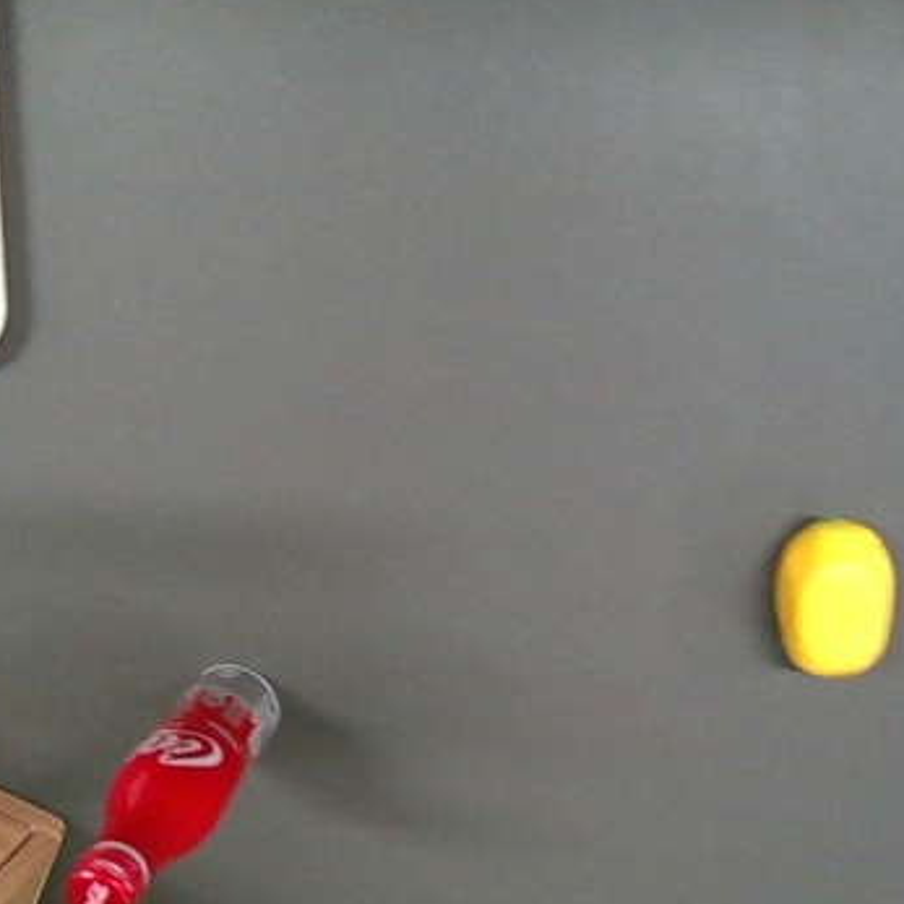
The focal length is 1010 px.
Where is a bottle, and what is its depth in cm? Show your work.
Pixel: (175, 785)
Opposite edges: (123, 766), (214, 827)
Size in the image = sqrt((214 - 123)^2 + (827 - 766)^2) = 110 px
True size ≈ 5.1 cm
Depth = focal length * true size / size in the image = 1010 * 5.1 / 110 = 46.8 cm
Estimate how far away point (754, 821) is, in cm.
57.4
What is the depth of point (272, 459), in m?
0.529
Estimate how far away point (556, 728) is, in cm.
56.6
